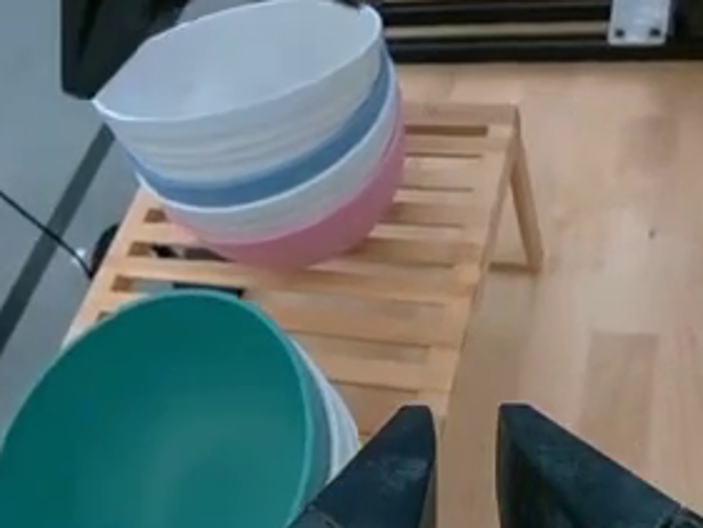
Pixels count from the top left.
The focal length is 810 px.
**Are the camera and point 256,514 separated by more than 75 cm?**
no

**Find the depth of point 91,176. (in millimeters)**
I'd estimate 2140 mm.

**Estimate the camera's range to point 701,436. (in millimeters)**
Maybe 527 mm.

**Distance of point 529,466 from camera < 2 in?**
no

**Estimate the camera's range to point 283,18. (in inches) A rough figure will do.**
Around 18 in.

